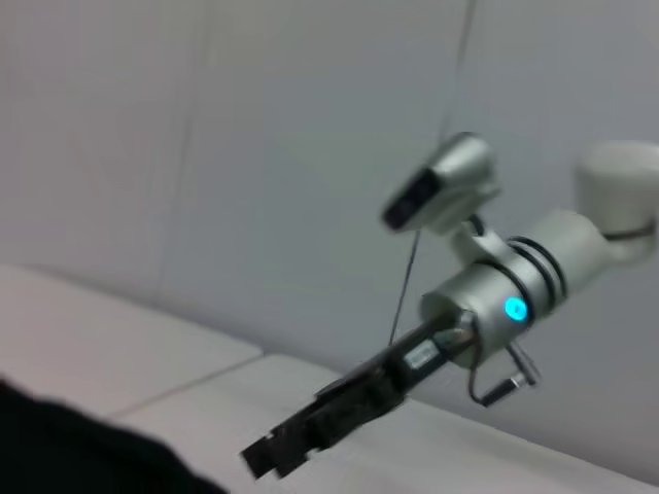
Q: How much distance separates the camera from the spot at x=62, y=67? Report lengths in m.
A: Close to 0.984 m.
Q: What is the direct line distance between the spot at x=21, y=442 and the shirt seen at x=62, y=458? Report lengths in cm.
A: It comes to 3.8 cm.
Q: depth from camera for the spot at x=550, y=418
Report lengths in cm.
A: That's 78.9 cm.
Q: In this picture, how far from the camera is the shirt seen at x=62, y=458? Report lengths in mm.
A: 478 mm from the camera.
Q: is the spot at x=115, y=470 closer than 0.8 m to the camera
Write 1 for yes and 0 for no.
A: 1
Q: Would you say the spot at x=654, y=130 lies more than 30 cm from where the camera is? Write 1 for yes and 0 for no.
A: 1
